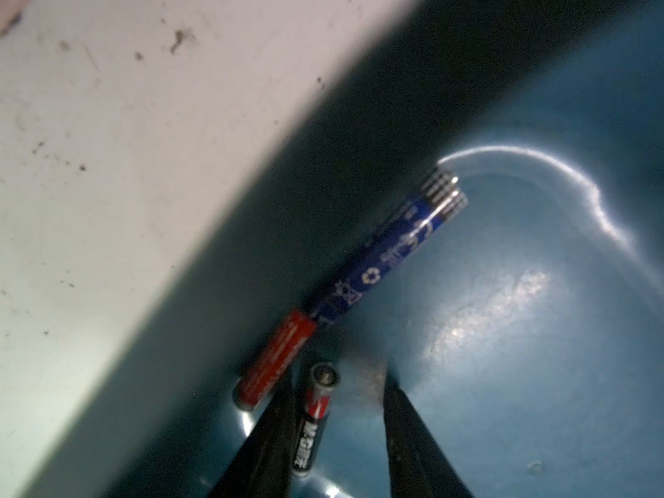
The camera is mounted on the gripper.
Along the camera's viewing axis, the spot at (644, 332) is 76mm out.
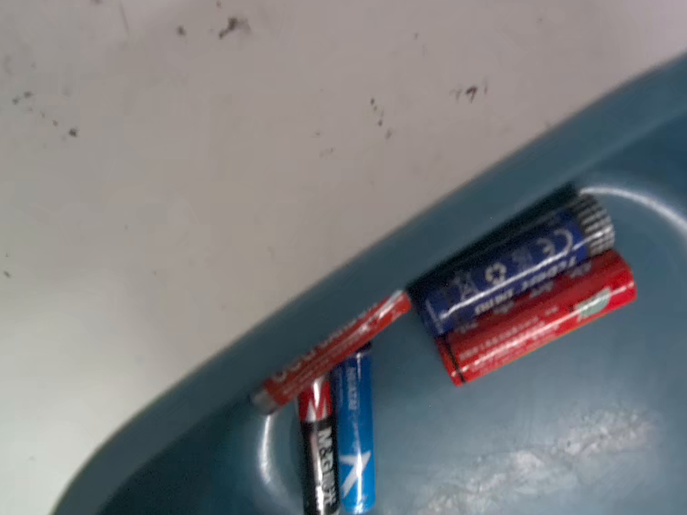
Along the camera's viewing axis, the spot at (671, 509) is 117mm out.
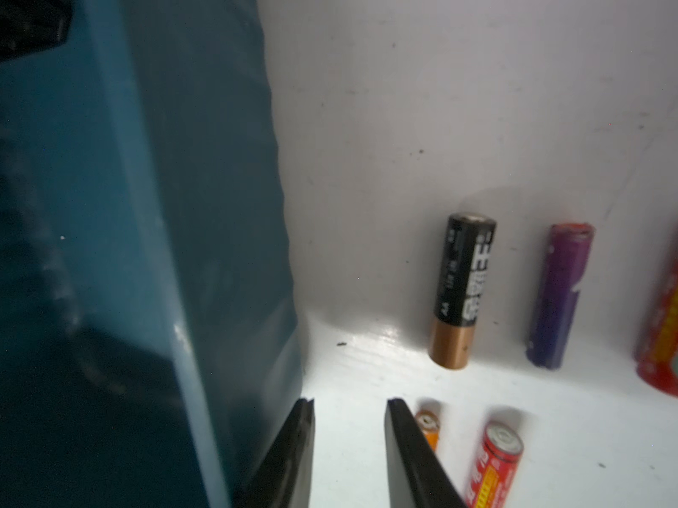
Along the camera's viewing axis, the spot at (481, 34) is 77mm out.
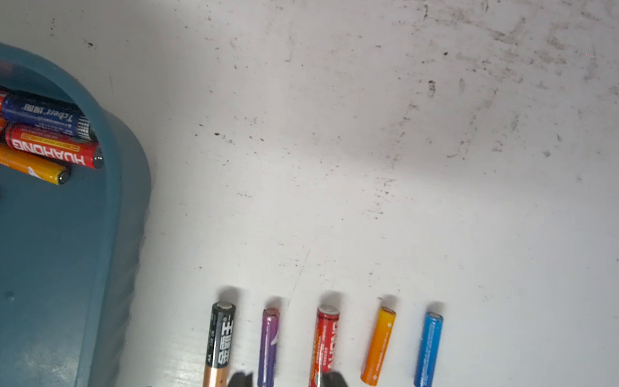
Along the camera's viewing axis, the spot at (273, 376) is 193mm out.
